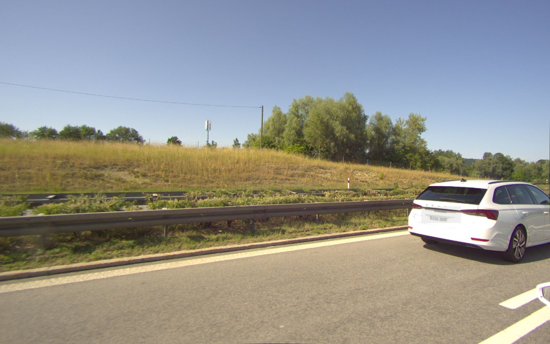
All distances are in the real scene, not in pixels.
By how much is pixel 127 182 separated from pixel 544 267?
905 inches

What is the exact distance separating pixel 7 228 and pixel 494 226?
25.6ft

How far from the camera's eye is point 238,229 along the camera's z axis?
22.2 feet

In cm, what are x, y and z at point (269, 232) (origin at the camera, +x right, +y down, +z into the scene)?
(-17, 131, 661)

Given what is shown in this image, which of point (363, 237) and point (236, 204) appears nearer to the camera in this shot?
point (363, 237)

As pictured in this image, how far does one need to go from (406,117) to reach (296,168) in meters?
51.2

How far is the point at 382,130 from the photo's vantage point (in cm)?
6346

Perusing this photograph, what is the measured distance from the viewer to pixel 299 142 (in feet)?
169

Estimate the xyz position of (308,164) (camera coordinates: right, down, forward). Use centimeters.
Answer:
(377, -111, 3431)

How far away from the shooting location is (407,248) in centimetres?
371

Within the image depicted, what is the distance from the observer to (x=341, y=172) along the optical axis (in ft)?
115

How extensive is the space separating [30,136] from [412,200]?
32.1 meters

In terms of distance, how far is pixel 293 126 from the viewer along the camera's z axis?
54347 mm

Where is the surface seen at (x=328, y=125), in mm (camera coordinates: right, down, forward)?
(9832, -8912, 54310)

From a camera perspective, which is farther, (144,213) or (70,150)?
(70,150)

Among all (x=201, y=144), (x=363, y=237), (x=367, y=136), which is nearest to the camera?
(x=363, y=237)

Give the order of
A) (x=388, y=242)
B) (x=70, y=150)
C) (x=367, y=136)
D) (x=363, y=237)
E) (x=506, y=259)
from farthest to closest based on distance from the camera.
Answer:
(x=367, y=136) → (x=70, y=150) → (x=506, y=259) → (x=363, y=237) → (x=388, y=242)

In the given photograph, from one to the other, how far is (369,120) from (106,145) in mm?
57617

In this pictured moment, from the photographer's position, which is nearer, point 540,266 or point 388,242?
point 388,242

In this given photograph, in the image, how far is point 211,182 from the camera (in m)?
24.8

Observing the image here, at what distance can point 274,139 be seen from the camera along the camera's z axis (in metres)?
59.1

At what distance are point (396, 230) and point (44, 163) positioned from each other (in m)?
25.1

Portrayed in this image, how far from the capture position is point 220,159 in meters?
28.3
